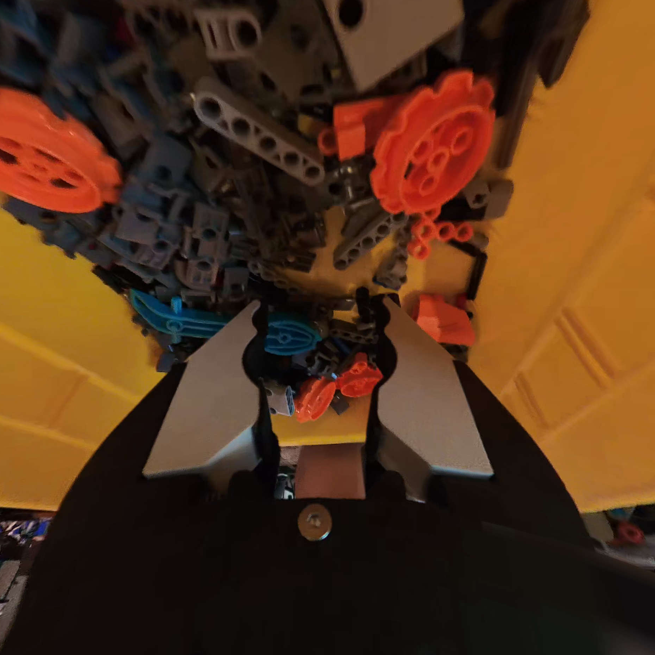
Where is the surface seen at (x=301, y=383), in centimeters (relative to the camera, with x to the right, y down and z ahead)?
(-1.8, 3.8, 19.2)

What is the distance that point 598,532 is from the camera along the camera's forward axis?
0.439 feet

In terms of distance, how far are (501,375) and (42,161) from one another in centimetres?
19.7

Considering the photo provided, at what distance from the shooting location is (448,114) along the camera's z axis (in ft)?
0.239

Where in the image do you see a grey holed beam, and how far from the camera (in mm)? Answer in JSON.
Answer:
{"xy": [260, 137], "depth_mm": 77}

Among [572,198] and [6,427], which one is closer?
[572,198]

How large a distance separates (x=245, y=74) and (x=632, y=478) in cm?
15.3

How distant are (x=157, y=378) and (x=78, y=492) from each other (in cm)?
12.0

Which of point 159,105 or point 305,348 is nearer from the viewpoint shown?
point 159,105

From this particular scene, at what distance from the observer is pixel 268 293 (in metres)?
0.148

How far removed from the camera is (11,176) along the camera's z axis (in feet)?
0.276

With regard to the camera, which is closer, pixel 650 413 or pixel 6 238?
pixel 650 413

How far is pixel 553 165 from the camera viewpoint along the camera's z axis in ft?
0.275

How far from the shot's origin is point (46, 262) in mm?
114

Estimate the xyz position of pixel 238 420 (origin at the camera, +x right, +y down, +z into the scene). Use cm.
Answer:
(-2.3, 2.4, 7.3)

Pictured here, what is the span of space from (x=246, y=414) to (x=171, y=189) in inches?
2.91

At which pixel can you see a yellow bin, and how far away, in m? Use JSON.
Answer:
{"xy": [59, 371], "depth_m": 0.118}

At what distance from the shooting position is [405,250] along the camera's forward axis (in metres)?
0.129

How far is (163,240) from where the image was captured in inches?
4.34
